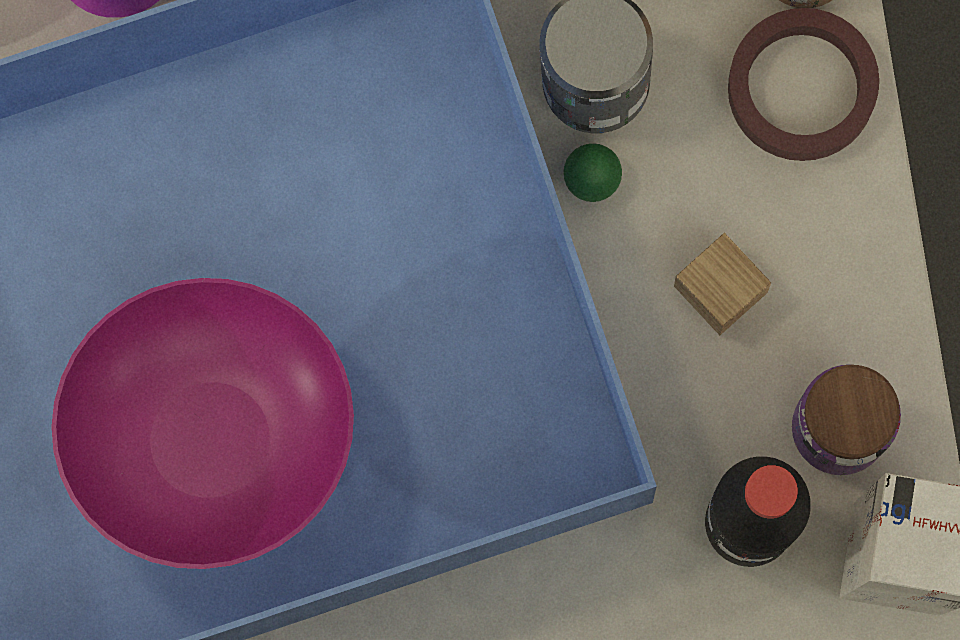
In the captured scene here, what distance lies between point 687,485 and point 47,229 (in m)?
0.473

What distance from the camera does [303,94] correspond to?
6.146 feet

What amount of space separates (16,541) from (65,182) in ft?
0.818

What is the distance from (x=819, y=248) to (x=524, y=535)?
29.5 centimetres

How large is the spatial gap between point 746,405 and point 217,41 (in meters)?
0.441

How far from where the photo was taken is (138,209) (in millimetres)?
1866

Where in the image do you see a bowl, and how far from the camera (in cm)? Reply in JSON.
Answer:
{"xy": [202, 423], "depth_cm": 178.4}

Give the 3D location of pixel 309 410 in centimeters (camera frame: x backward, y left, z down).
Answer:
(-177.7, 11.2, 5.9)

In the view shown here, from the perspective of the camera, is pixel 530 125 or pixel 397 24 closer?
pixel 530 125

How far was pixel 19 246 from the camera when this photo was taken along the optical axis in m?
1.865

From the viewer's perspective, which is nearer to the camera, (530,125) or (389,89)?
(530,125)

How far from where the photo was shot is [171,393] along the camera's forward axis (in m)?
1.790

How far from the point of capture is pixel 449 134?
6.118ft

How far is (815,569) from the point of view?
1.811m

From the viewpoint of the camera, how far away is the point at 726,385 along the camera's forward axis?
183.3cm

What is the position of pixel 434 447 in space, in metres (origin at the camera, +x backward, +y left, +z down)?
(-1.832, 0.031, 0.086)

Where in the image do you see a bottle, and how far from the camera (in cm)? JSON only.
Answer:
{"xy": [757, 511], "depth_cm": 158.8}

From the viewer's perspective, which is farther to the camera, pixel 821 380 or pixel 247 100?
pixel 247 100

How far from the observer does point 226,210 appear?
1.863m
